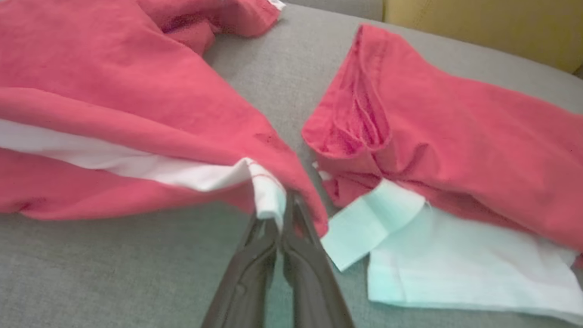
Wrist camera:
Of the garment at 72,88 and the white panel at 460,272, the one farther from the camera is the white panel.
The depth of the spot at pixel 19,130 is five inches.
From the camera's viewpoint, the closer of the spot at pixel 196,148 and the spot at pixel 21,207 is the spot at pixel 196,148.
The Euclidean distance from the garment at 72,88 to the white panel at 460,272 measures nine inches.
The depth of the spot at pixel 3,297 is five inches.
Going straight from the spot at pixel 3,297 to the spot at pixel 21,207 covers two inches.
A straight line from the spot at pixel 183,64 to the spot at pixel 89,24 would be two inches long.
